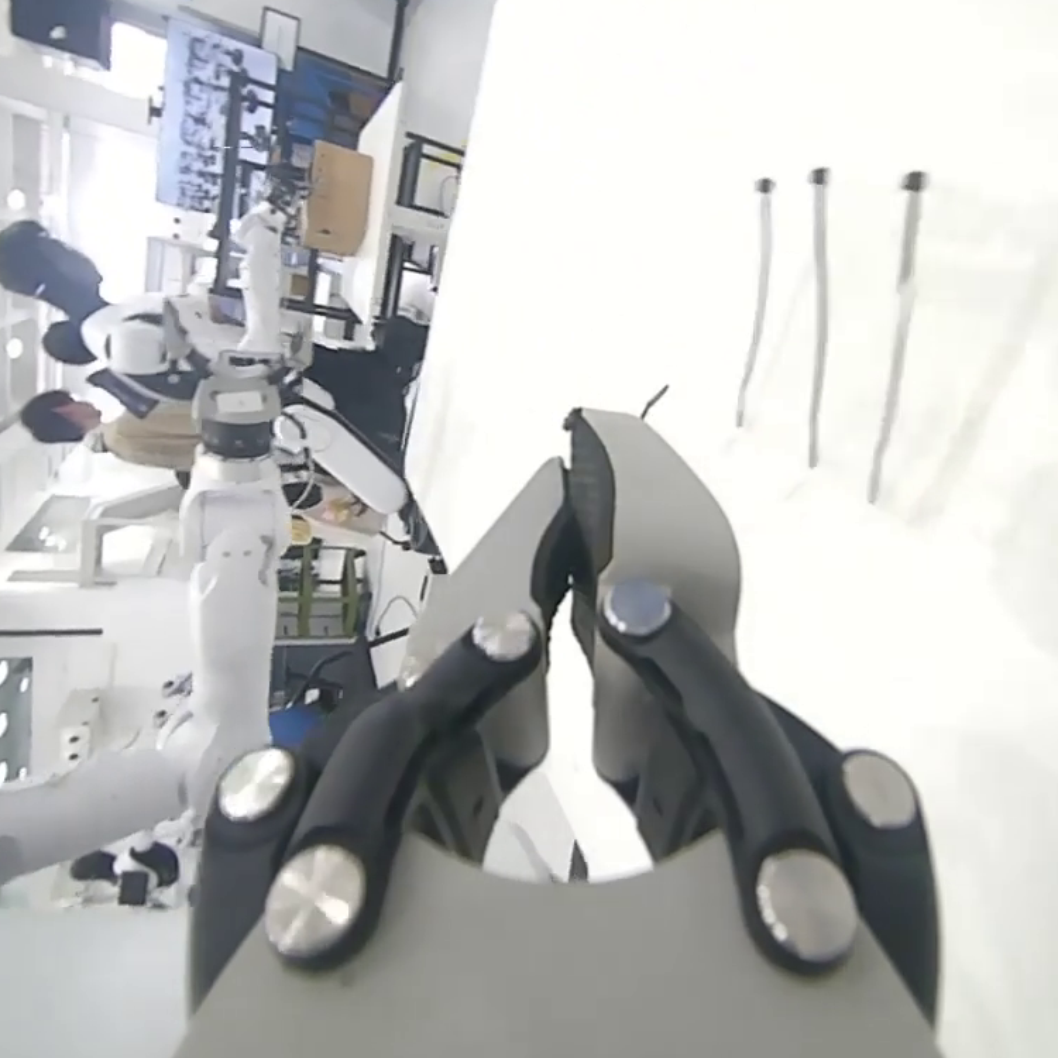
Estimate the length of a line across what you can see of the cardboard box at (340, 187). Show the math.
Physical span ~ 29.3 cm
Opposite edges: (329, 253), (347, 149)
Span in the image = sqrt((347 - 329)**2 + (253 - 149)**2) = 106 px
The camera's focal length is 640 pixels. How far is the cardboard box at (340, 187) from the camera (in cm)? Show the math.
Depth = focal length * physical span / span in the image = 640 * 29.3 / 106 = 176.9 cm
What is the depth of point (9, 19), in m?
4.17
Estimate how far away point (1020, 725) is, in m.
0.17
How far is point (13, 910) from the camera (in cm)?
44.5
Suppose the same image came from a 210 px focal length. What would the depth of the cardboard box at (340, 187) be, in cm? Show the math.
Depth = focal length * physical span / span in the image = 210 * 29.3 / 106 = 58.0 cm
